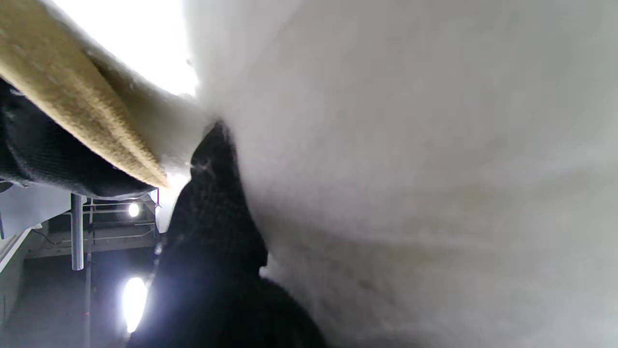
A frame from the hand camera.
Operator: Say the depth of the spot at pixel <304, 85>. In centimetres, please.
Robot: 8
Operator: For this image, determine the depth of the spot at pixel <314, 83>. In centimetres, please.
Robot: 8
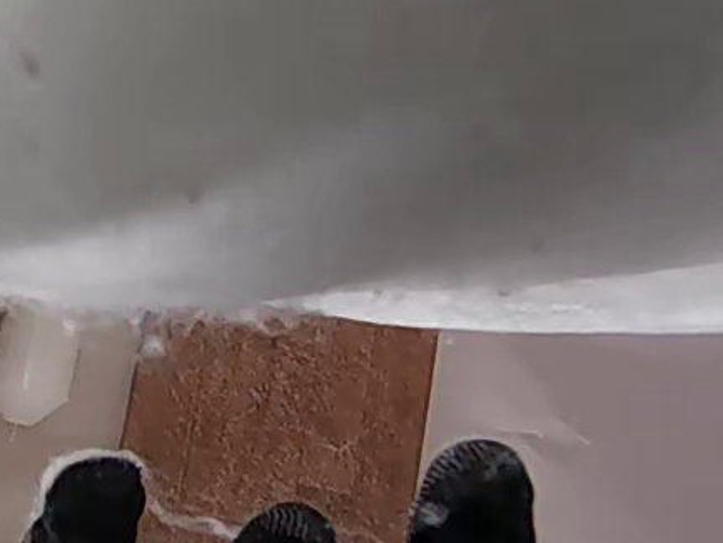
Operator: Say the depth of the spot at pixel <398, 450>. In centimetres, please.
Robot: 45
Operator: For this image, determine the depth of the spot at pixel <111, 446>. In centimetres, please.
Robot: 48
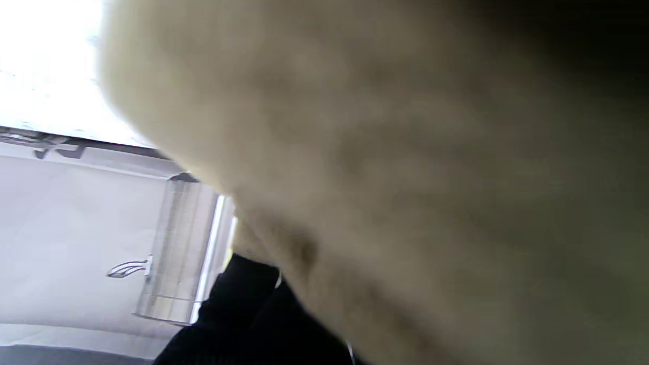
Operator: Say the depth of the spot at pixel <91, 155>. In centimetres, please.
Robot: 49
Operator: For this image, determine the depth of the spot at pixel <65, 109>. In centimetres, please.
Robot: 35
